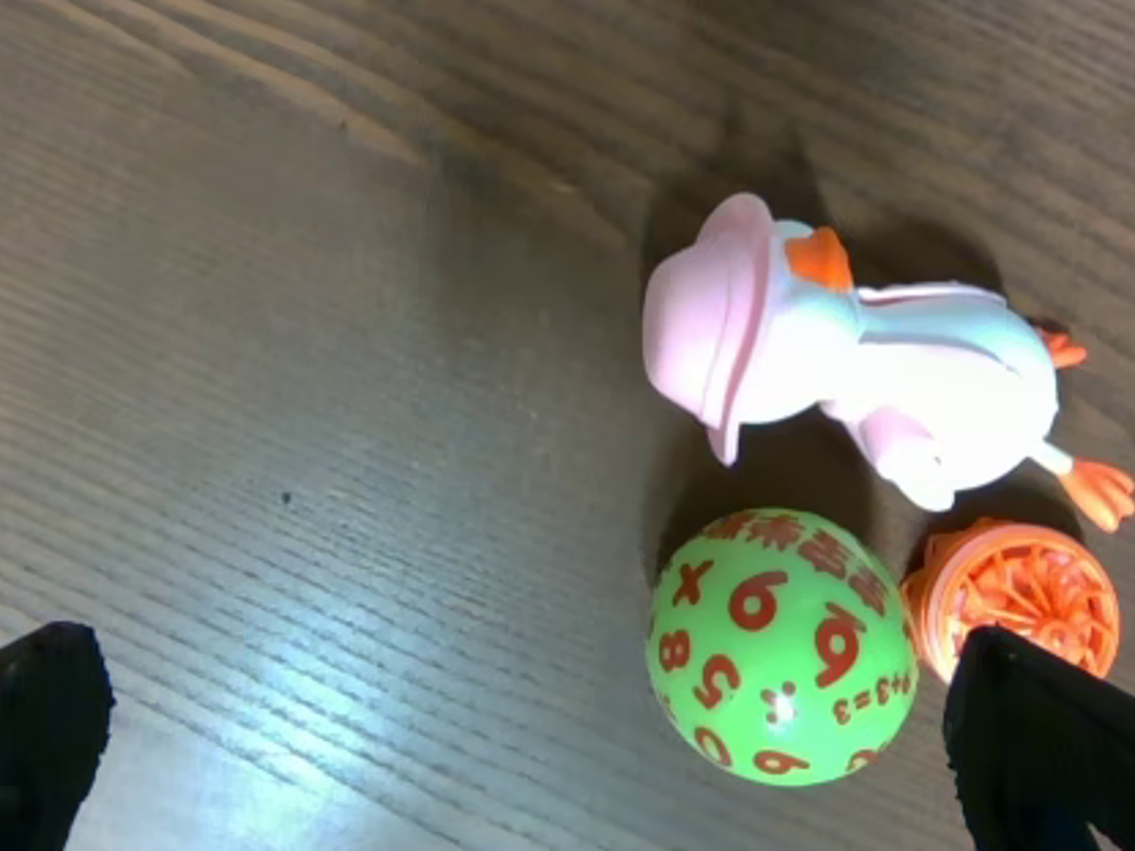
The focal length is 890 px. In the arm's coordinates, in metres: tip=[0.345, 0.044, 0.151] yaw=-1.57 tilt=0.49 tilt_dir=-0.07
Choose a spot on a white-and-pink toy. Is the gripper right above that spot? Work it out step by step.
White-and-pink toy: pixel (923, 362)
Spot straight below the gripper: (483, 493)
Error right in the picture ≈ 0.107 m
Error up in the picture ≈ 0.038 m
Picture right, in the arm's axes = (cos(yaw), sin(yaw)) = (cos(-1.57), sin(-1.57)) = (0.001, -1.000)
Picture up, in the arm's axes = (-sin(yaw), cos(yaw)) = (1.000, 0.001)
Move = error right × picture right + error up × picture up = 0.107 × (0.001, -1.000) + 0.038 × (1.000, 0.001) = (0.038, -0.107) m
Target = tip + move = (0.345, 0.044) + (0.038, -0.107) = (0.383, -0.063) m
Length of the move = √(0.038² + (-0.107)²) = 0.114 m
Lined up (within 0.02 m)? 0.114 ≥ 0.02, so no
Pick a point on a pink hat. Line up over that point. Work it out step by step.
Pink hat: pixel (704, 326)
Spot straight below the gripper: (483, 493)
Error right in the picture ≈ 0.053 m
Error up in the picture ≈ 0.046 m
Picture right, in the arm's axes = (cos(yaw), sin(yaw)) = (cos(-1.57), sin(-1.57)) = (0.001, -1.000)
Picture up, in the arm's axes = (-sin(yaw), cos(yaw)) = (1.000, 0.001)
Move = error right × picture right + error up × picture up = 0.053 × (0.001, -1.000) + 0.046 × (1.000, 0.001) = (0.046, -0.053) m
Target = tip + move = (0.345, 0.044) + (0.046, -0.053) = (0.391, -0.009) m
Length of the move = √(0.046² + (-0.053)²) = 0.070 m
Lined up to begin with (within 0.02 m)? 0.070 ≥ 0.02, so no
